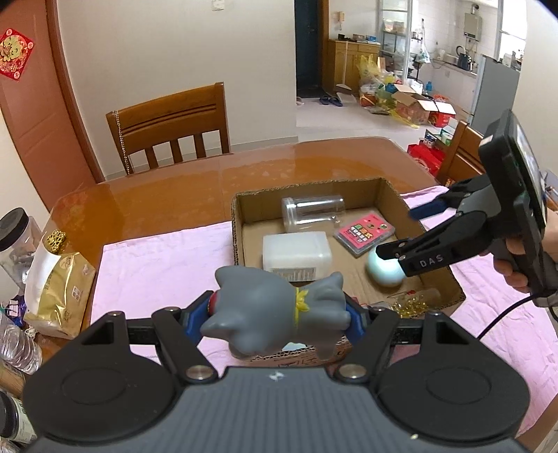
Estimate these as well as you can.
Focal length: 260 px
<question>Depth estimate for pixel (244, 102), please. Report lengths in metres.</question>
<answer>1.876</answer>
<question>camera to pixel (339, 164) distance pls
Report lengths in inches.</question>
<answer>22.3</answer>
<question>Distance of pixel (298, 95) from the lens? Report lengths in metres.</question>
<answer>3.316</answer>
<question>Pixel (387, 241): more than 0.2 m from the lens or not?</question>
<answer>Yes.</answer>
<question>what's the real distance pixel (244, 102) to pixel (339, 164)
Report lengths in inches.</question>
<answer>64.3</answer>
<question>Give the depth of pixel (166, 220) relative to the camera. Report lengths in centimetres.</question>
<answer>45.1</answer>
